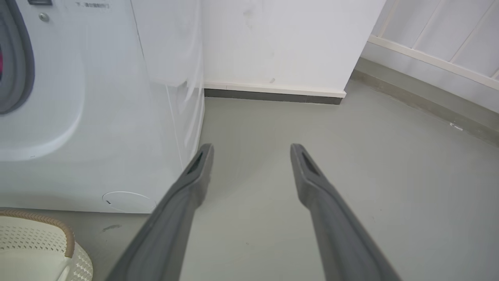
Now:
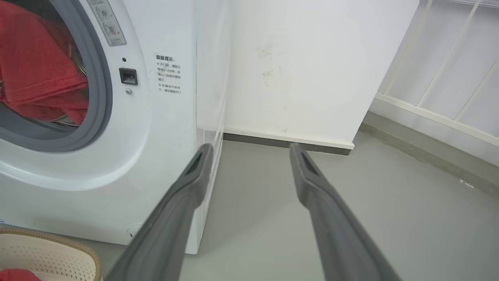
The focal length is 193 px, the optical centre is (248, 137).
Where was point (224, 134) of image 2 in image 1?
[205, 90]
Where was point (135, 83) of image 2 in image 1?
[49, 3]
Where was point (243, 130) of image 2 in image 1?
[226, 83]
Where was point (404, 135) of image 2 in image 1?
[397, 80]
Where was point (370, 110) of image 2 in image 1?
[362, 56]
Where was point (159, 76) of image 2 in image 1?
out of view
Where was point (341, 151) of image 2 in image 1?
[332, 100]
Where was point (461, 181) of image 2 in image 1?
[451, 124]
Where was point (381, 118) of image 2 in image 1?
[373, 64]
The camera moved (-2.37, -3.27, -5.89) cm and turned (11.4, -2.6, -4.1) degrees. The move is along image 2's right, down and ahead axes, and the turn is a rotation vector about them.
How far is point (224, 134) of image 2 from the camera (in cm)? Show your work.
Match in image 1: (205, 90)
Lens distortion: small
With the camera's turn undone = (205, 90) rotated by (-11.4, 2.6, 4.1) degrees = (217, 127)
Shift in x = 217 - 224 = -7 px, too small to triangulate
Estimated depth ~ 100.3 cm
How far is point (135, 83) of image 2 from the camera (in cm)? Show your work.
Match in image 1: (49, 3)
Lens distortion: too large to triangulate
Estimated depth ~ 27.3 cm
